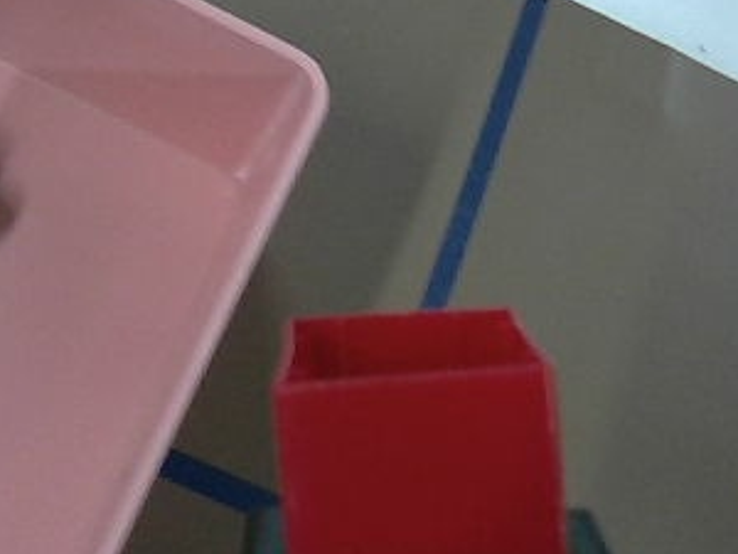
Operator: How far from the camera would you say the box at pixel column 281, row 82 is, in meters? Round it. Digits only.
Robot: 0.34
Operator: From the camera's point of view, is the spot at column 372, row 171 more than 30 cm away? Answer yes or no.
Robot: Yes.
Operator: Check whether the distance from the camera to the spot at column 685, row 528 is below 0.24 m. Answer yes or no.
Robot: No.
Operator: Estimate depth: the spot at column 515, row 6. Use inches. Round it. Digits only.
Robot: 18
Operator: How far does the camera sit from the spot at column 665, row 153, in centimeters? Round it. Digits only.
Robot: 46
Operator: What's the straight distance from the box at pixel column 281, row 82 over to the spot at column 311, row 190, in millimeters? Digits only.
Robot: 95
